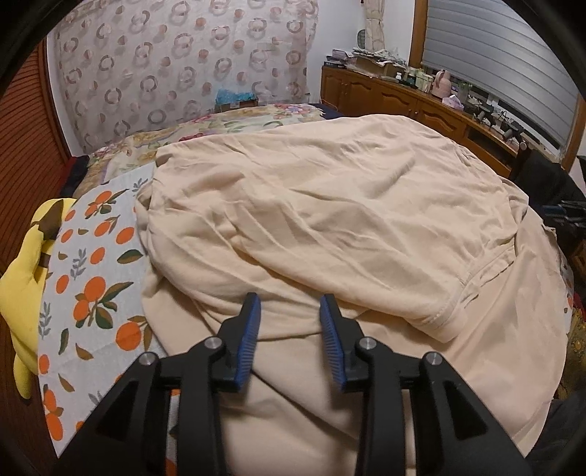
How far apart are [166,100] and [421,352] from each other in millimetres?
2100

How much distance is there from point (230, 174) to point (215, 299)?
0.09m

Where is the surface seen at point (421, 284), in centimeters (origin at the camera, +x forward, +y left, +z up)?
(12.2, -8.2, -2.5)

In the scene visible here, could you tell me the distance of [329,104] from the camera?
6.353 ft

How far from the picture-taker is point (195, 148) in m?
0.21

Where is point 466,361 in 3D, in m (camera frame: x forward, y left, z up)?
(0.100, -0.117, -0.079)

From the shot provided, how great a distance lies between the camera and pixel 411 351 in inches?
4.28

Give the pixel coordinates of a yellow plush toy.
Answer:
(26, 278)

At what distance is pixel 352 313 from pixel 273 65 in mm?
2165

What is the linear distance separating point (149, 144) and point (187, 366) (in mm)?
1236

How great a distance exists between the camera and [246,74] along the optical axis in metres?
1.52

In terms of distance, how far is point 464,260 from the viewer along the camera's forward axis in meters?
0.15

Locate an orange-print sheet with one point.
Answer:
(91, 286)

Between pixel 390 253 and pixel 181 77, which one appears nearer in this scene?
pixel 390 253

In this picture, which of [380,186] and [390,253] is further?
[380,186]

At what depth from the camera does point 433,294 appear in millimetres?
116

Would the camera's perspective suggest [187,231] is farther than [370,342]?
Yes

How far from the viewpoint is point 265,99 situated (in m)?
1.76

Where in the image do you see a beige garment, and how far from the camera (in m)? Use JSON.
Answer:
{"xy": [329, 219], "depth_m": 0.154}

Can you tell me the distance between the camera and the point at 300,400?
91 mm
